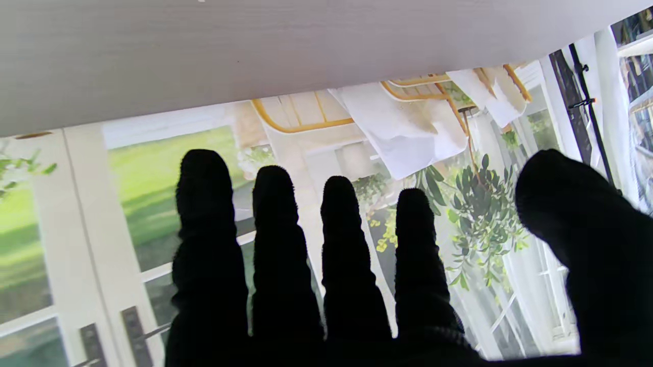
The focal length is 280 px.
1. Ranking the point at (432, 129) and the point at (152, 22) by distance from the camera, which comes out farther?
Between the point at (152, 22) and the point at (432, 129), the one that lies farther from the camera is the point at (432, 129).
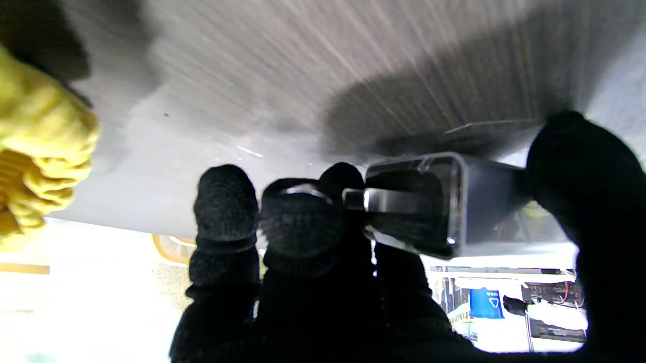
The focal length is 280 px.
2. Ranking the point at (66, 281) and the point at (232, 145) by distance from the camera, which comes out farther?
Between the point at (232, 145) and the point at (66, 281), the one that lies farther from the camera is the point at (66, 281).
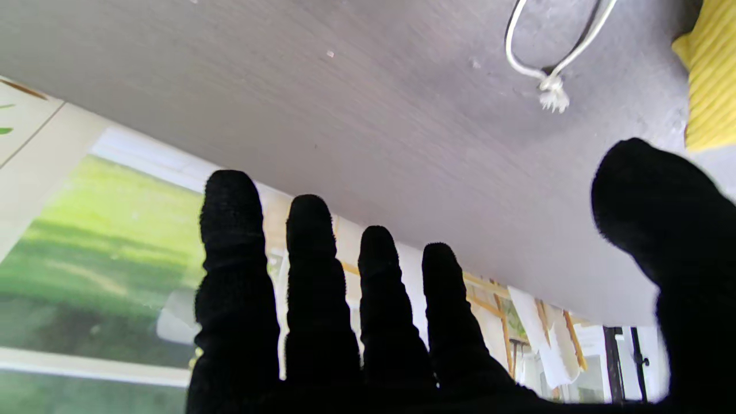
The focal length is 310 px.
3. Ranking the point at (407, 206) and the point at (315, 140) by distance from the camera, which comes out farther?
Between the point at (315, 140) and the point at (407, 206), the one that lies farther from the camera is the point at (407, 206).
